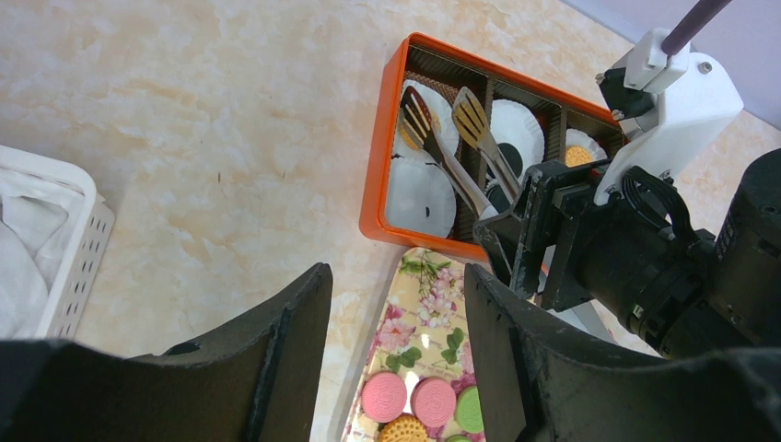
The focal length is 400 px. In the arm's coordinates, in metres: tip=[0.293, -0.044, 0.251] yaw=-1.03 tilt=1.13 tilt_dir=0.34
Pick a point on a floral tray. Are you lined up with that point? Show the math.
Floral tray: pixel (421, 349)
Spot straight below the gripper: (297, 293)
Error right in the image ≈ 0.122 m
Error up in the image ≈ -0.053 m
Image right, in the arm's axes = (cos(yaw), sin(yaw)) = (cos(-1.03), sin(-1.03)) = (0.515, -0.857)
Image up, in the arm's axes = (-sin(yaw), cos(yaw)) = (0.857, 0.515)
Move = error right × image right + error up × image up = 0.122 × (0.515, -0.857) + (-0.053) × (0.857, 0.515) = (0.017, -0.132) m
Goal = tip + move = (0.293, -0.044) + (0.017, -0.132) = (0.310, -0.176) m
Length of the move = √(0.017² + (-0.132)²) = 0.133 m
Lined up (within 0.02 m)? 0.133 ≥ 0.02, so no
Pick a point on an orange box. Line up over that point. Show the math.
Orange box: pixel (426, 60)
Spot straight below the gripper: (297, 293)
Error right in the image ≈ 0.115 m
Error up in the image ≈ 0.245 m
Image right, in the arm's axes = (cos(yaw), sin(yaw)) = (cos(-1.03), sin(-1.03)) = (0.515, -0.857)
Image up, in the arm's axes = (-sin(yaw), cos(yaw)) = (0.857, 0.515)
Move = error right × image right + error up × image up = 0.115 × (0.515, -0.857) + 0.245 × (0.857, 0.515) = (0.269, 0.028) m
Goal = tip + move = (0.293, -0.044) + (0.269, 0.028) = (0.562, -0.016) m
Length of the move = √(0.269² + 0.028²) = 0.270 m
Lined up to begin with (within 0.02 m)? 0.270 ≥ 0.02, so no
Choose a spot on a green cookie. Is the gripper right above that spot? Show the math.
Green cookie: pixel (467, 407)
Spot straight below the gripper: (297, 293)
Error right in the image ≈ 0.172 m
Error up in the image ≈ -0.110 m
Image right, in the arm's axes = (cos(yaw), sin(yaw)) = (cos(-1.03), sin(-1.03)) = (0.515, -0.857)
Image up, in the arm's axes = (-sin(yaw), cos(yaw)) = (0.857, 0.515)
Move = error right × image right + error up × image up = 0.172 × (0.515, -0.857) + (-0.110) × (0.857, 0.515) = (-0.006, -0.204) m
Goal = tip + move = (0.293, -0.044) + (-0.006, -0.204) = (0.287, -0.248) m
Length of the move = √((-0.006)² + (-0.204)²) = 0.204 m
Lined up (within 0.02 m)? 0.204 ≥ 0.02, so no
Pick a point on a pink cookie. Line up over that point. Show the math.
Pink cookie: pixel (383, 393)
Spot straight below the gripper: (297, 293)
Error right in the image ≈ 0.082 m
Error up in the image ≈ -0.090 m
Image right, in the arm's axes = (cos(yaw), sin(yaw)) = (cos(-1.03), sin(-1.03)) = (0.515, -0.857)
Image up, in the arm's axes = (-sin(yaw), cos(yaw)) = (0.857, 0.515)
Move = error right × image right + error up × image up = 0.082 × (0.515, -0.857) + (-0.090) × (0.857, 0.515) = (-0.035, -0.117) m
Goal = tip + move = (0.293, -0.044) + (-0.035, -0.117) = (0.258, -0.161) m
Length of the move = √((-0.035)² + (-0.117)²) = 0.122 m
Lined up to begin with (within 0.02 m)? 0.122 ≥ 0.02, so no
